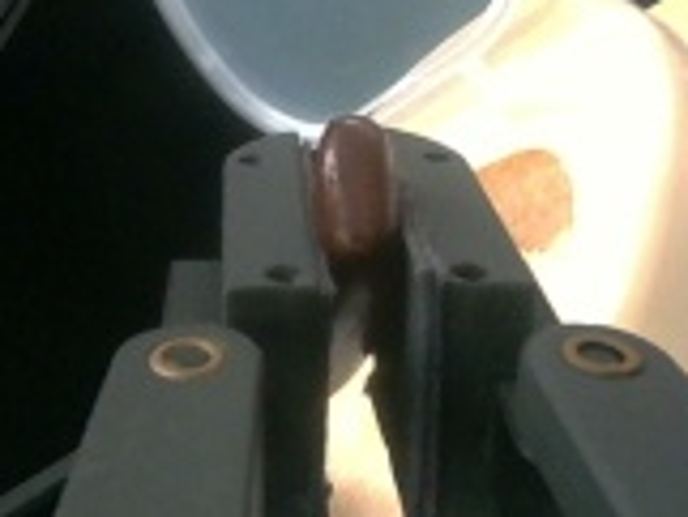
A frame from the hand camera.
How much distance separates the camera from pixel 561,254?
200 mm.

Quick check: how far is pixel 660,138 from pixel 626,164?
9 mm.

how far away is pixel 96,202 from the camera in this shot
1339 mm.

